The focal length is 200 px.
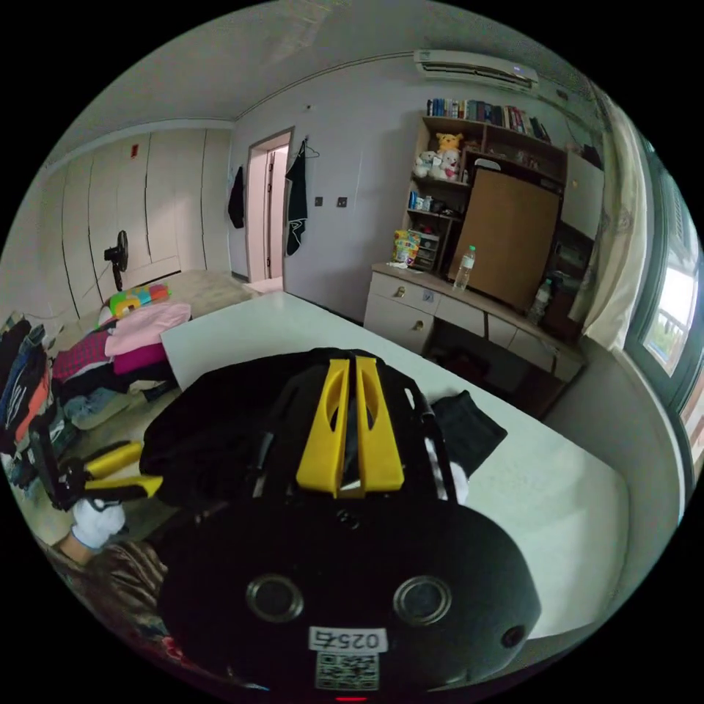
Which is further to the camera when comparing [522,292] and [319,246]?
[319,246]

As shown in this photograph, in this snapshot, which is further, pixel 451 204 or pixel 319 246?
pixel 319 246

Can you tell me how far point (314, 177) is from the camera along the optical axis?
5.755 feet

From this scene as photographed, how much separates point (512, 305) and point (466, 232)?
57.3cm

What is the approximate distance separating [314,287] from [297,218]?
893 millimetres

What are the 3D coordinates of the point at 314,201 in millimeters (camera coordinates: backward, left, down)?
(-1911, 427, -1810)

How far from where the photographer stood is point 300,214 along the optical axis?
6.711 feet

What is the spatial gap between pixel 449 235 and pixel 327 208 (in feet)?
4.622

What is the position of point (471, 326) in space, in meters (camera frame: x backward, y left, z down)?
(-1.132, -0.735, -0.205)

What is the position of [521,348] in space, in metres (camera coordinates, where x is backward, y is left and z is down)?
(-0.987, -1.025, -0.068)

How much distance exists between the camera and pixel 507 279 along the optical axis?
1033 millimetres

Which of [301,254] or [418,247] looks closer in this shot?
[418,247]

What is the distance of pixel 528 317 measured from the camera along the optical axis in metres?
0.996

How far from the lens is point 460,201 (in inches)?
44.84

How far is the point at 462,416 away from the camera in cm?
39.6

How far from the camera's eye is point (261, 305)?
2.234 feet

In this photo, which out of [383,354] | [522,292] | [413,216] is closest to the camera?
[383,354]

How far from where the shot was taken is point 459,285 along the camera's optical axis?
118.1 centimetres

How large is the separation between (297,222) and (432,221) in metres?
1.612

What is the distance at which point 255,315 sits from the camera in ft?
2.020

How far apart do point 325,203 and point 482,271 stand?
179.7 cm

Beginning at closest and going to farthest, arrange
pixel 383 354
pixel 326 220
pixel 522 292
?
1. pixel 383 354
2. pixel 522 292
3. pixel 326 220

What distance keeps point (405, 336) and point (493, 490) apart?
1248mm
